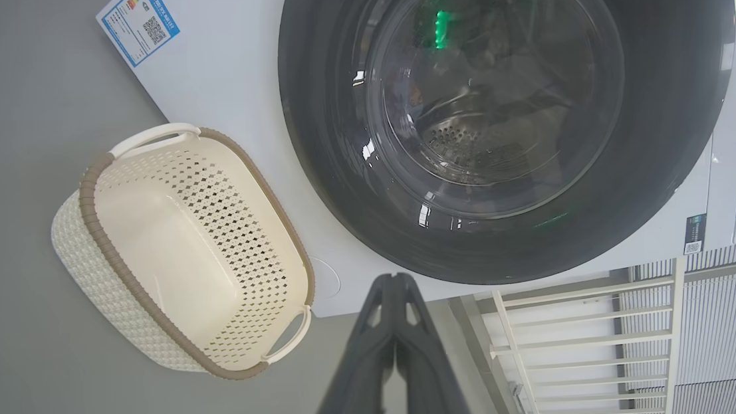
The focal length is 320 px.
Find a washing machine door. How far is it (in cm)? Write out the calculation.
Pixel: (643, 191)
Endpoints: (290, 138), (709, 138)
Size in pixels = 709 - 290 = 419 px
Actual size ~ 45.8 cm
Distance from the camera = focal length * actual size / size in pixels = 320 * 45.8 / 419 = 35.0 cm
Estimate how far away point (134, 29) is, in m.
0.399
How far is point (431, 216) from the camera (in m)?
0.448
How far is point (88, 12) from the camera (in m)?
0.406
